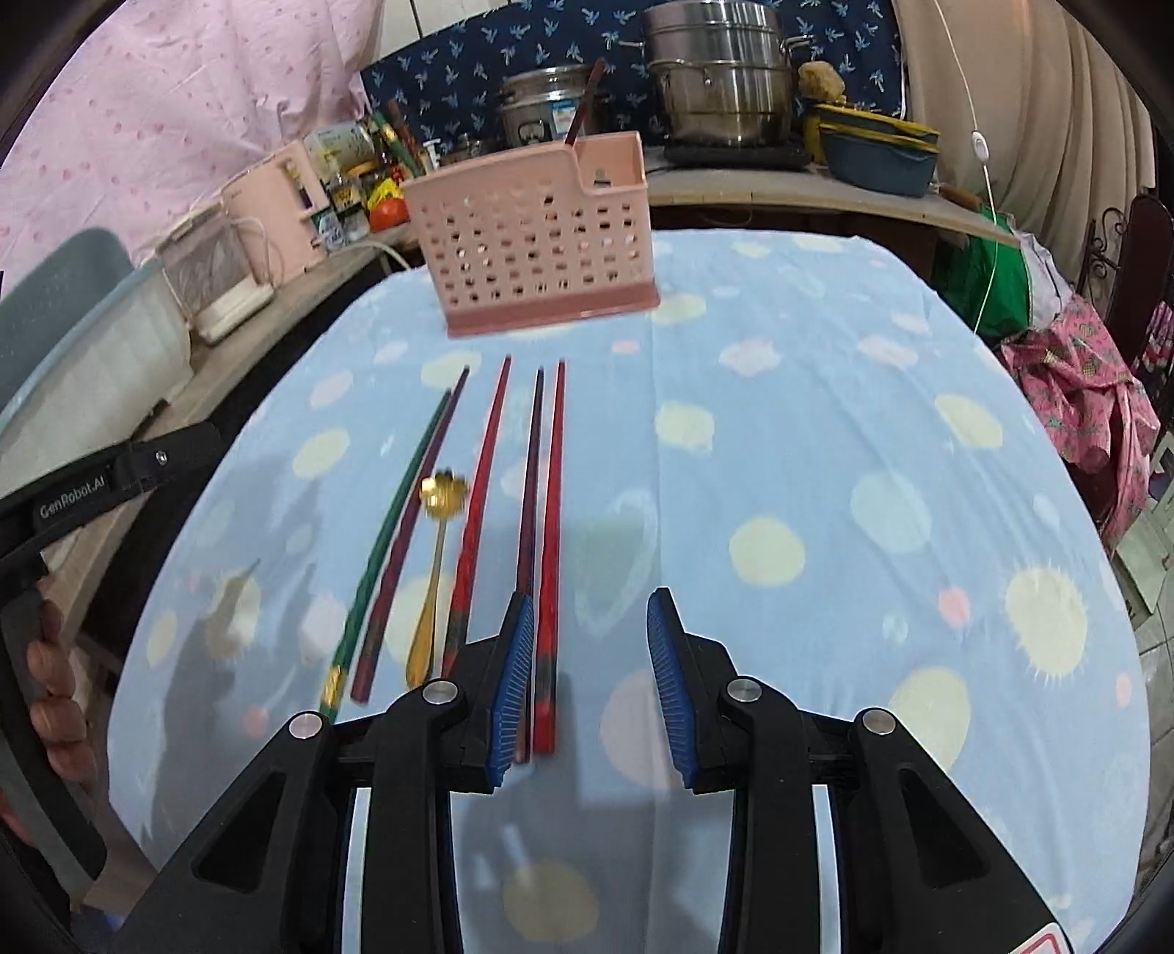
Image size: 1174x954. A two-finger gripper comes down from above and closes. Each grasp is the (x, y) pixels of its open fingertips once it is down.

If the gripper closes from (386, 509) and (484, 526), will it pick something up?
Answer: No

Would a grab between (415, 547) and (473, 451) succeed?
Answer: Yes

